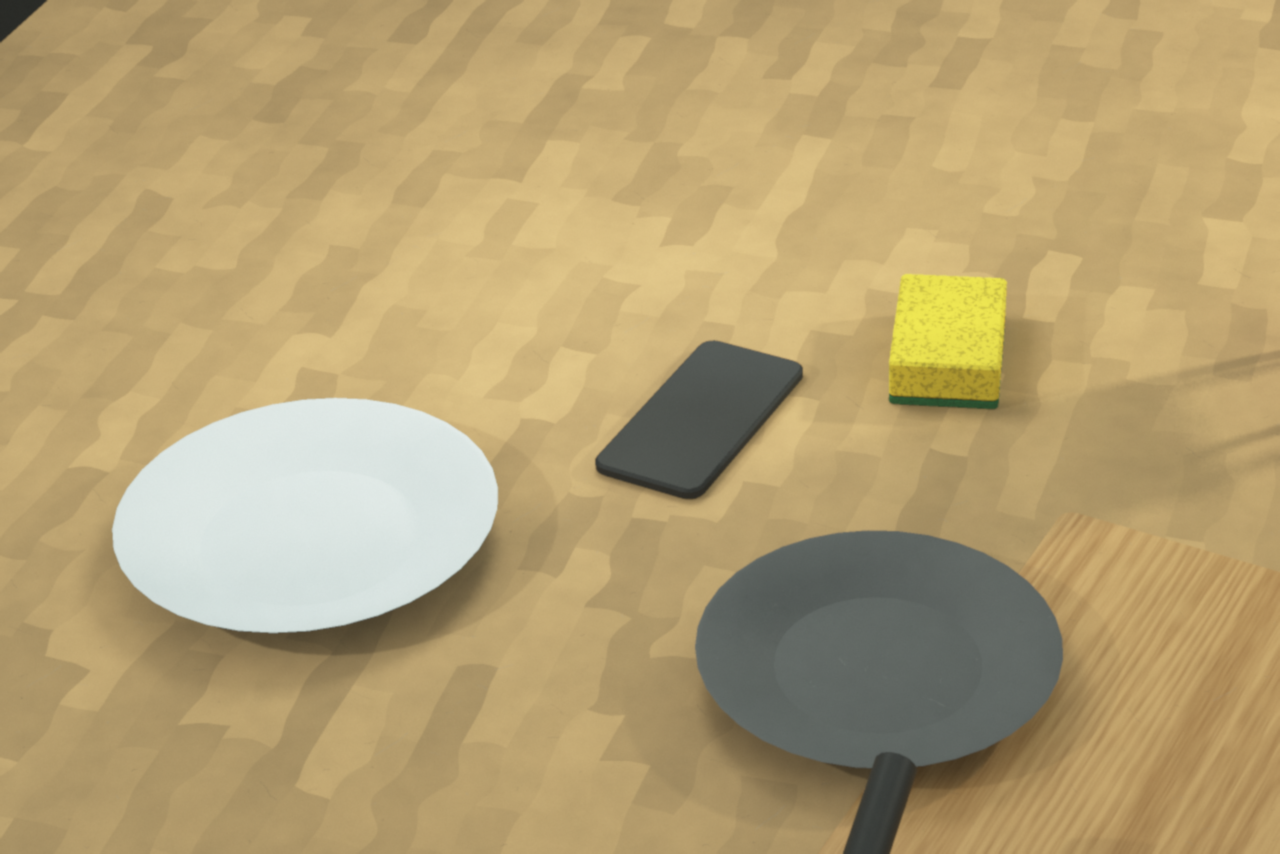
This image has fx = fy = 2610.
Q: The plate at pixel (305, 515) is how far from the camera, in m? Just the number.
A: 1.58
Q: The point at (181, 22) and the phone at pixel (699, 419): which is further from the camera?
A: point at (181, 22)
Q: camera to the sponge at pixel (948, 342) longer than camera to the point at (1059, 737)? Write 1 for yes and 0 for no.
A: 1
Q: What's the distance to the point at (405, 596) from the camera position, in m? Just the number.
A: 1.48
